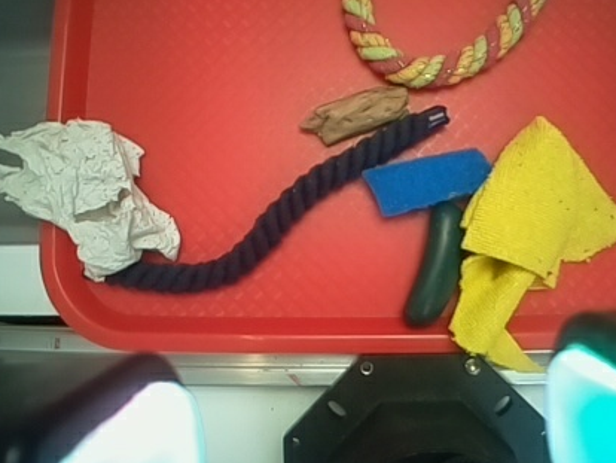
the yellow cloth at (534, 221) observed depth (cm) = 26.2
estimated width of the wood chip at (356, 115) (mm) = 23
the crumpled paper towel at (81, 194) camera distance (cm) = 26.3
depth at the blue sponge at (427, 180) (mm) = 276
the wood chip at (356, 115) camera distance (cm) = 28.6
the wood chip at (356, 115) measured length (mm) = 64
